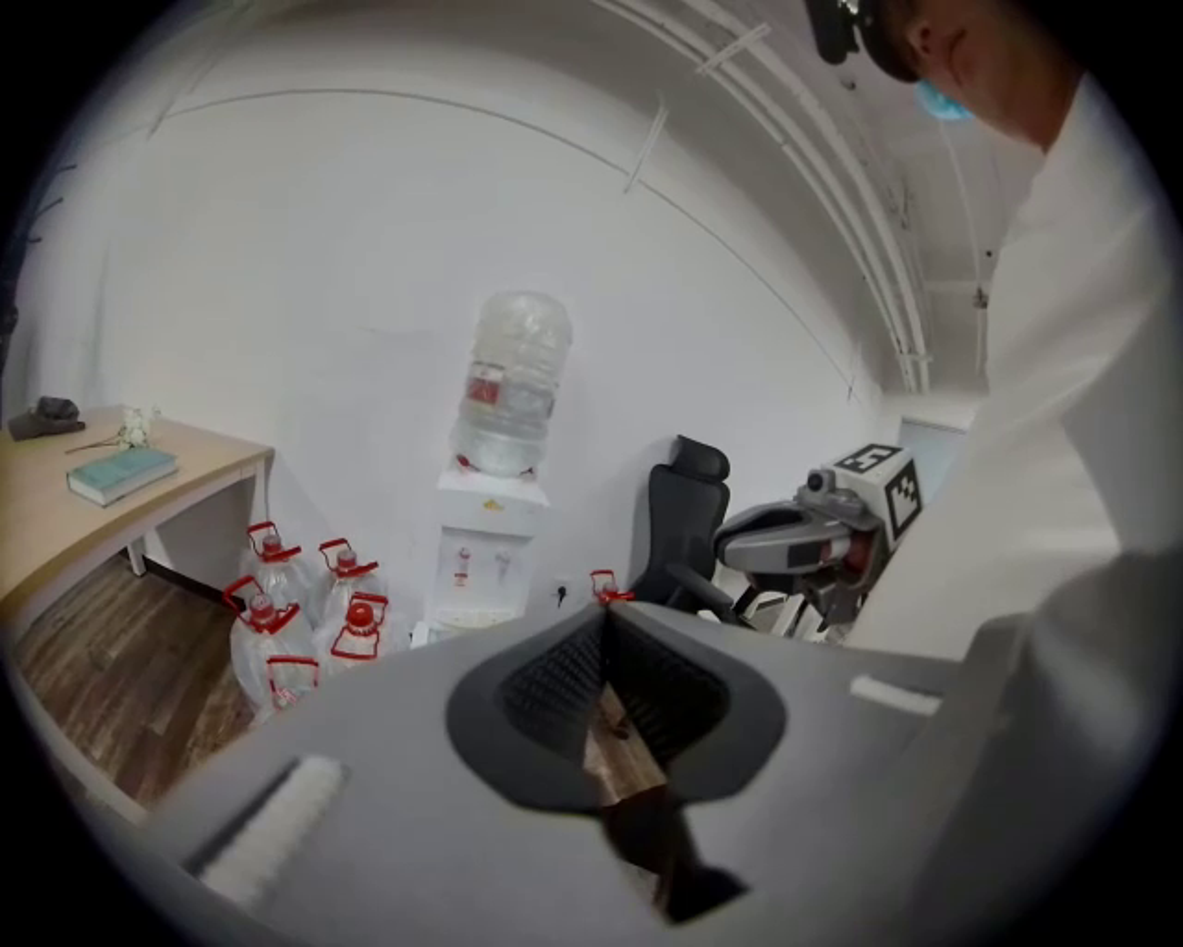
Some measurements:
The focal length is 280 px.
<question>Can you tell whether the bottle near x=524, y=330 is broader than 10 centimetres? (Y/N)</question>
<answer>Y.</answer>
